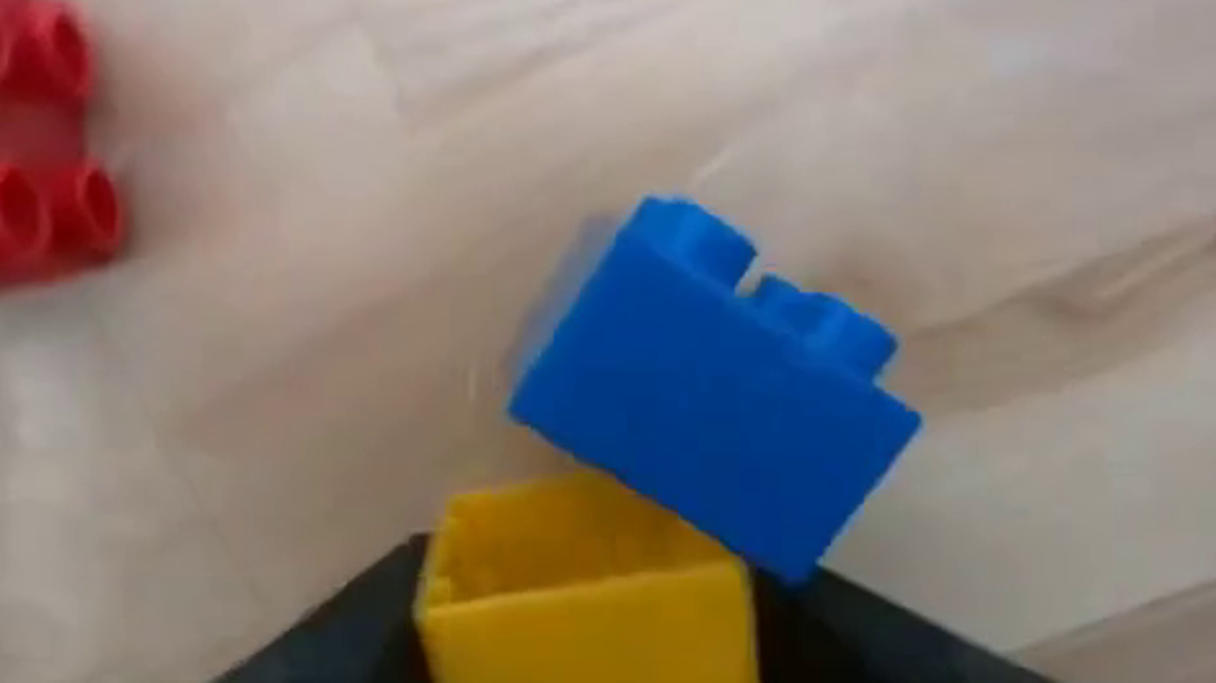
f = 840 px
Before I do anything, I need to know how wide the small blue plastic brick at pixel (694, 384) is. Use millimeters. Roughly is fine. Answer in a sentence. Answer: The width of the small blue plastic brick at pixel (694, 384) is 33 millimetres.
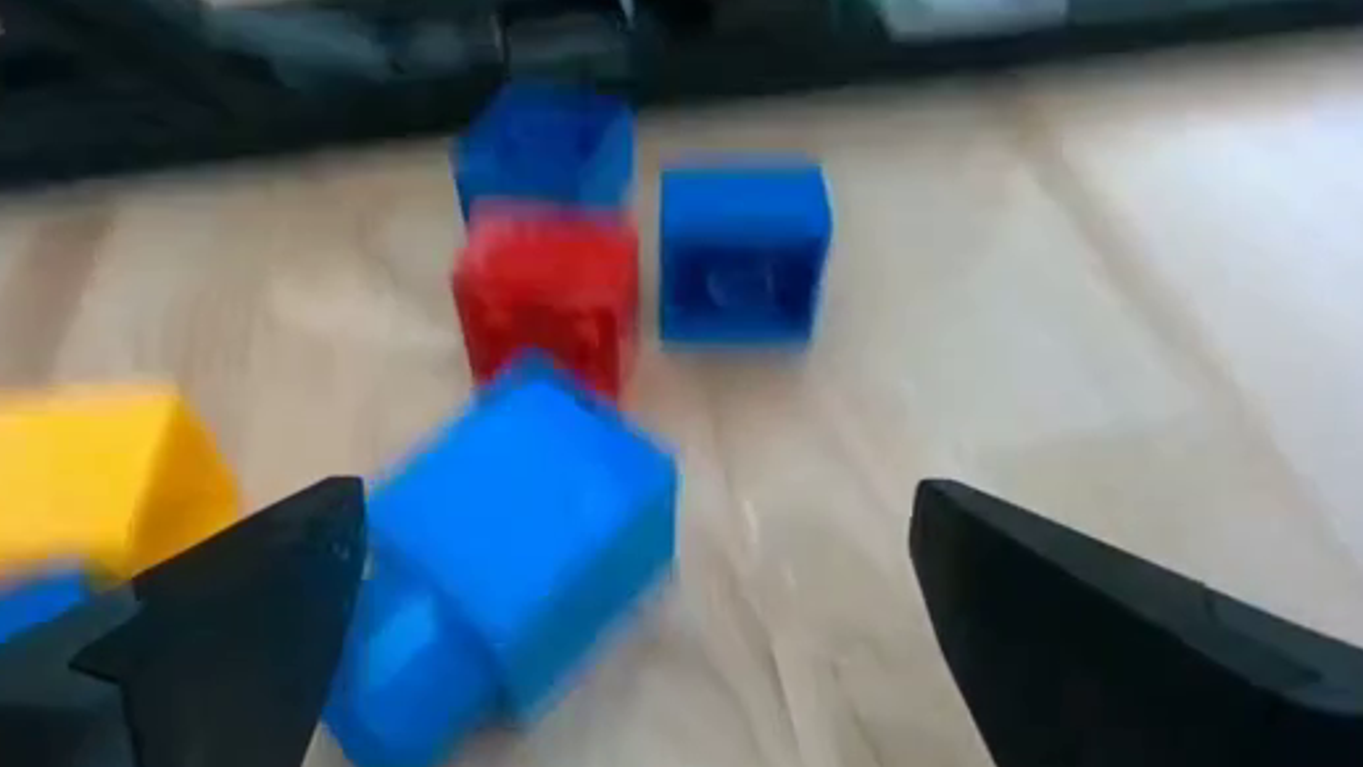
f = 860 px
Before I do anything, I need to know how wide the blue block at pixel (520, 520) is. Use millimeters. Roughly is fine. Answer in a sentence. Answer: The width of the blue block at pixel (520, 520) is 40 millimetres.
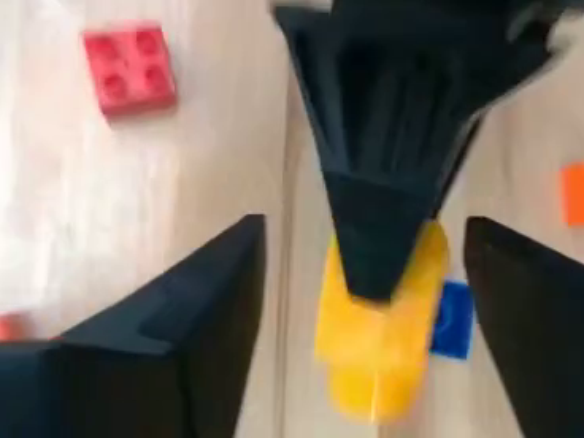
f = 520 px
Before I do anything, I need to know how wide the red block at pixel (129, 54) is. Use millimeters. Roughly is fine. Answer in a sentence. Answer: The width of the red block at pixel (129, 54) is 30 millimetres.
